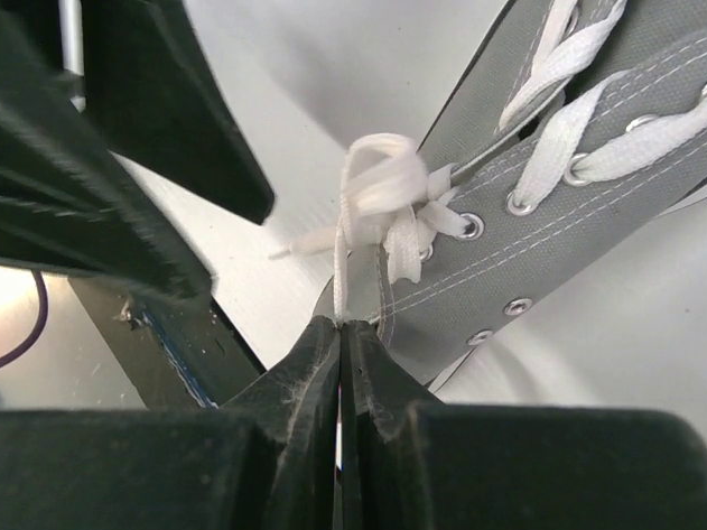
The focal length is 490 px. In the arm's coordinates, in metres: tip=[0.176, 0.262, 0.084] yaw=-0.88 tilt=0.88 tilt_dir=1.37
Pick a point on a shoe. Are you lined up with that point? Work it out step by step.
Shoe: at (621, 98)
Where the gripper would land, going straight down: (449, 278)
Gap right in the picture ~ 0.066 m
Gap up in the picture ~ 0.066 m
Picture right, in the arm's axes = (cos(yaw), sin(yaw)) = (cos(-0.88), sin(-0.88)) = (0.637, -0.771)
Picture up, in the arm's axes = (-sin(yaw), cos(yaw)) = (0.771, 0.637)
Move = gap right * picture right + gap up * picture up = 0.066 * (0.637, -0.771) + 0.066 * (0.771, 0.637) = (0.093, -0.009) m
Goal = tip + move = (0.176, 0.262) + (0.093, -0.009) = (0.269, 0.253) m
Length of the move = sqrt(0.093**2 + (-0.009)**2) = 0.093 m
Lined up (within 0.02 m)? 0.093 >= 0.02, so no
